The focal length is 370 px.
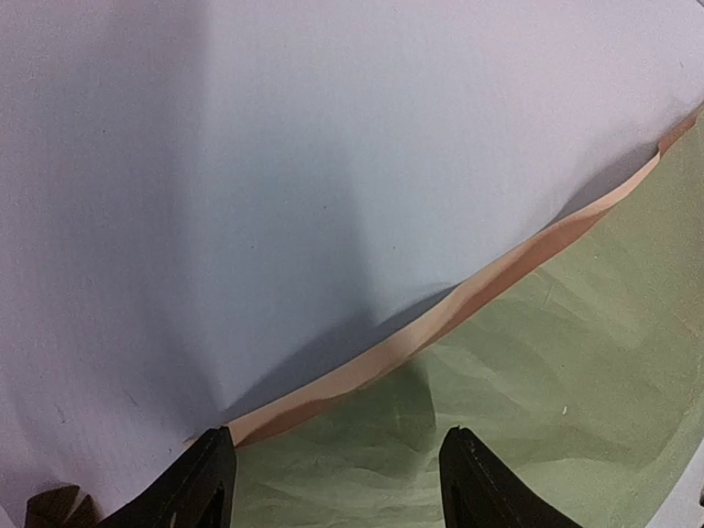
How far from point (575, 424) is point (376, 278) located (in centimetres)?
10.8

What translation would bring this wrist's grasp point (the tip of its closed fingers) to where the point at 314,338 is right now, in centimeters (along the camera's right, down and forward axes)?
(-0.8, -2.9, 0.9)

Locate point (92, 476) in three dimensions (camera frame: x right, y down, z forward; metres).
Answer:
(-0.078, 0.069, 0.085)

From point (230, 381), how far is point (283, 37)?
100mm

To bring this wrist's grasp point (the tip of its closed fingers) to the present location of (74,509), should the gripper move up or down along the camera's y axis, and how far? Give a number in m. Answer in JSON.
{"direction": "down", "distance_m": 0.032}

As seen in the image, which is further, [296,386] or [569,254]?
[569,254]

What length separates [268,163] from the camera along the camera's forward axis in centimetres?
9.7

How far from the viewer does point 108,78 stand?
83 mm

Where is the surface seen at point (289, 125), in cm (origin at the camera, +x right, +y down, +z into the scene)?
(-1.5, -3.6, 9.8)

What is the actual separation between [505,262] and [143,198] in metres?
0.11

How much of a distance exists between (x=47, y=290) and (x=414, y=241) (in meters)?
0.11

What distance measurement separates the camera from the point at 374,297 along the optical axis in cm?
10.7

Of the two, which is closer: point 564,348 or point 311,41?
point 311,41

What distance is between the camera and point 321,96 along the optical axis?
3.95 inches

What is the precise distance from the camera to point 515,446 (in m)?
0.12

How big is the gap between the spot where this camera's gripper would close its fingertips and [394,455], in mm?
26

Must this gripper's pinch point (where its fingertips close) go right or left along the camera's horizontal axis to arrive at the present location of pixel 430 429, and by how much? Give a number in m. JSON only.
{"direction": "right", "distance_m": 0.029}

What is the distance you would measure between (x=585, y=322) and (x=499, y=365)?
4.4cm

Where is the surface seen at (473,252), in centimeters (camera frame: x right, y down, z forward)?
(4.2, -0.2, 11.5)

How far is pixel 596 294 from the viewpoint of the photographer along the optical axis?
12.6 centimetres

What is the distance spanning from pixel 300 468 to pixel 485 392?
0.216 ft

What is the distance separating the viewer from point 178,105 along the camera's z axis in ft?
0.29

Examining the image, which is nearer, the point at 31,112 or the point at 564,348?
the point at 31,112

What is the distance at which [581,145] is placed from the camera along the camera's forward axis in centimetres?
12.9

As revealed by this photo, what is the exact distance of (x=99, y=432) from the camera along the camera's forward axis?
0.283ft
